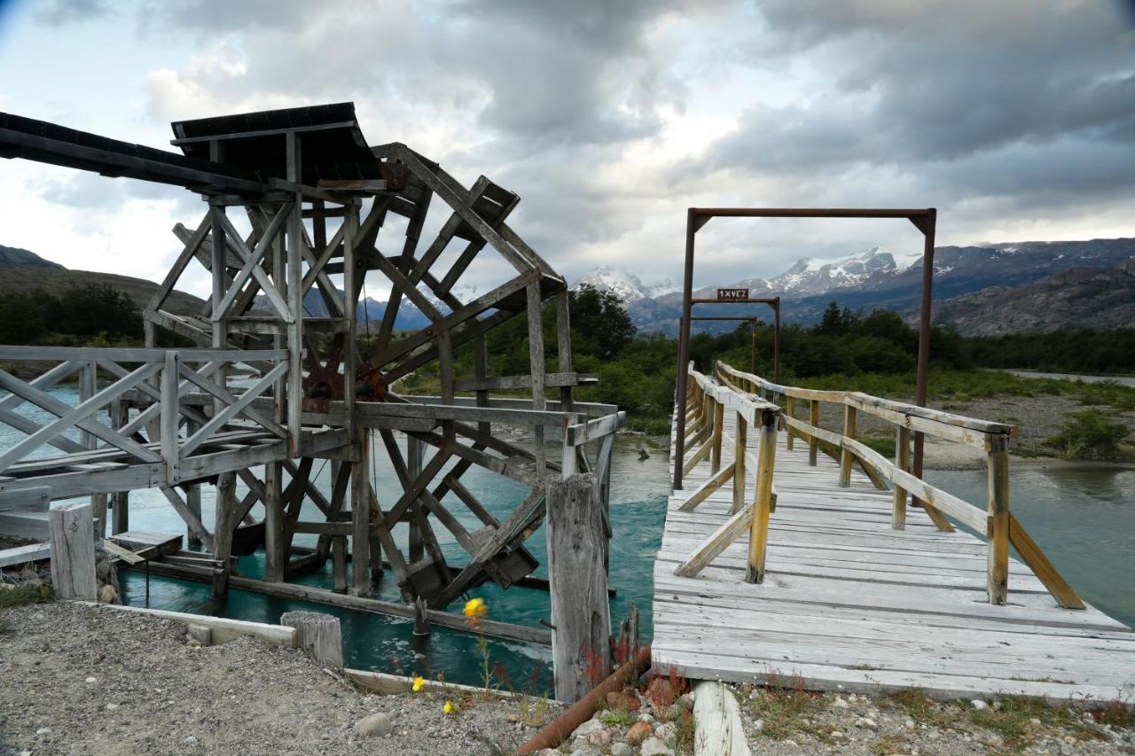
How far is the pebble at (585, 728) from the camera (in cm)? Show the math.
Edge pixels: (571, 736), (601, 722)
True span ~ 14.9 cm
Span in the image = sqrt((601 - 571)**2 + (736 - 722)**2) = 33 px
Focal length ~ 730 px
Distance = focal length * true span / span in the image = 730 * 14.9 / 33 = 329.6 cm
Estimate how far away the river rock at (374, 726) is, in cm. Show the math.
Edge pixels: (354, 725), (393, 725)
True span ~ 18.8 cm
Span in the image = 393 - 354 = 39 px
Distance = focal length * true span / span in the image = 730 * 18.8 / 39 = 351.9 cm
